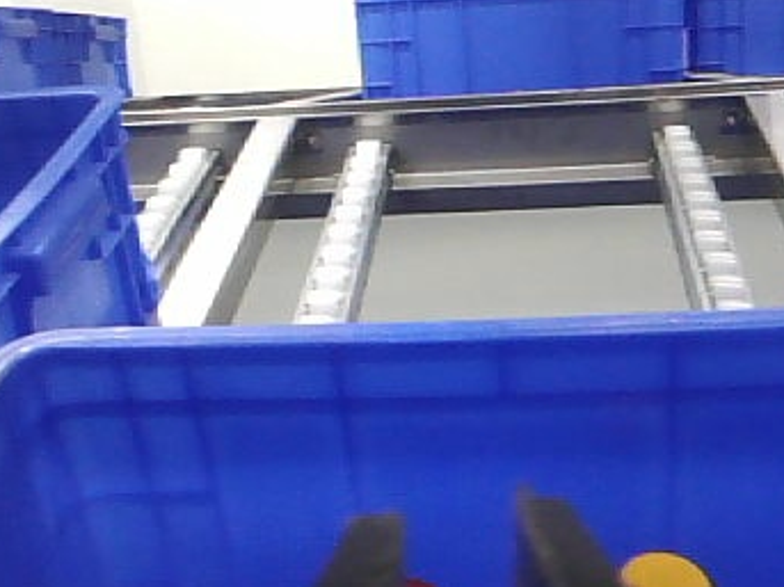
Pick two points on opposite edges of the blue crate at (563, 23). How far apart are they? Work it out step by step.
Actual size ≈ 40.3 cm
Edge pixels: (359, 40), (683, 19)
Apparent size = √((683 - 359)² + (40 - 19)²) = 325 px
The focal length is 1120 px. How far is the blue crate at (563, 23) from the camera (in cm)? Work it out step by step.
Depth = focal length × actual size / apparent size = 1120 × 40.3 / 325 = 138.9 cm
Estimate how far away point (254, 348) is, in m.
0.460
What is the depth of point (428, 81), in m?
1.420
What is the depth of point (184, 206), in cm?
97.4
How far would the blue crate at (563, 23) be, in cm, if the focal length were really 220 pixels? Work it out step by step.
Depth = focal length × actual size / apparent size = 220 × 40.3 / 325 = 27.3 cm
